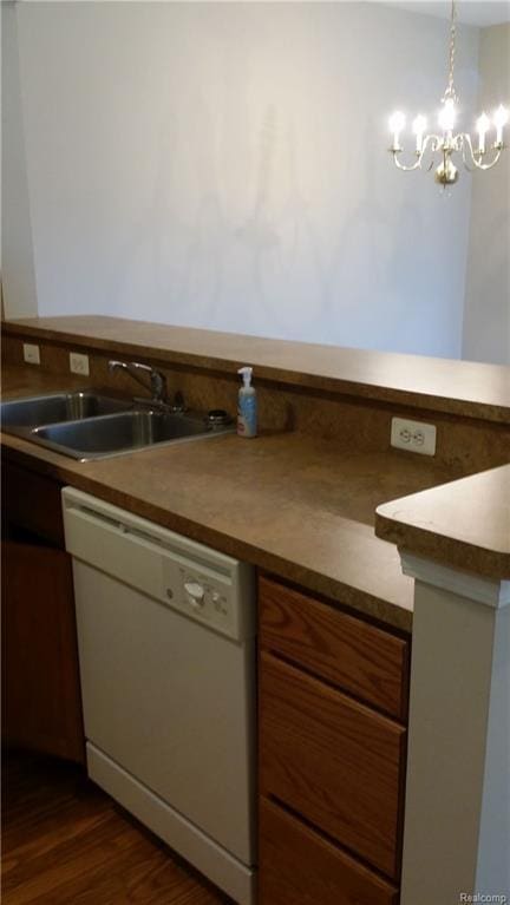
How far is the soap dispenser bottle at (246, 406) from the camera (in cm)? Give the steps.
Opposite edges: (247, 366), (247, 437)
True span ≈ 18.7 cm
Span in the image = 437 - 366 = 71 px
Focal length ≈ 780 px
Distance from the camera = focal length * true span / span in the image = 780 * 18.7 / 71 = 205.4 cm
